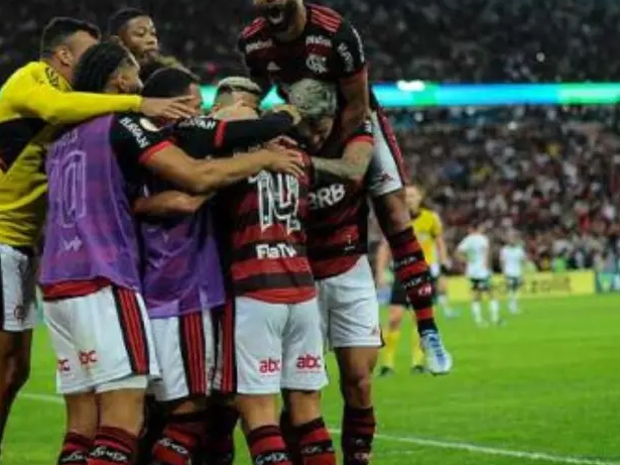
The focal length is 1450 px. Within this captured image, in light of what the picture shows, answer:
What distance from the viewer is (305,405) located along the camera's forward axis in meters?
7.54

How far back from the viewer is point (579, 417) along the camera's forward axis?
13023 millimetres

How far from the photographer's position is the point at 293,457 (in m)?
8.03

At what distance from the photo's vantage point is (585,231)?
175 ft

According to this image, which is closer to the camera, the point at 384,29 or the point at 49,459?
the point at 49,459

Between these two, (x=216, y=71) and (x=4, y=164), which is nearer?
(x=4, y=164)

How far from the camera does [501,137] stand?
194 feet

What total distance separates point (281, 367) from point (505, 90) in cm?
4905

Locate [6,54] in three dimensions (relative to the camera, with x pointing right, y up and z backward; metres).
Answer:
(-10.78, 6.30, -51.24)

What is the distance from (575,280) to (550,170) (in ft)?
34.4

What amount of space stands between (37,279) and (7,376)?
2.06ft

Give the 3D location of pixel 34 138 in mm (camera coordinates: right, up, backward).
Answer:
(-1403, 478, -7347)

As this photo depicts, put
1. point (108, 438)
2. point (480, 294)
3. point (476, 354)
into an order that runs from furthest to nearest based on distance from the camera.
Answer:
point (480, 294) → point (476, 354) → point (108, 438)

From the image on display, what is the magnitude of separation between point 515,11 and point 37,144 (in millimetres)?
54182

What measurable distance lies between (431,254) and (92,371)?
1745 cm

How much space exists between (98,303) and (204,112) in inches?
48.3

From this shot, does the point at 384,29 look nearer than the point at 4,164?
No

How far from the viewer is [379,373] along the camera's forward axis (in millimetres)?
19572

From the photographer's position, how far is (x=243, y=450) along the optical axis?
39.5ft

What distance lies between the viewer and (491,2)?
60.7 m

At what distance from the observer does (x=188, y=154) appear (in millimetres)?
6673

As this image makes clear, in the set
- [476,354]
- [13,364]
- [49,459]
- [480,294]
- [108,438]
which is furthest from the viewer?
[480,294]

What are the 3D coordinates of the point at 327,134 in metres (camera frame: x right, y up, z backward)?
(0.10, 0.55, -8.13)
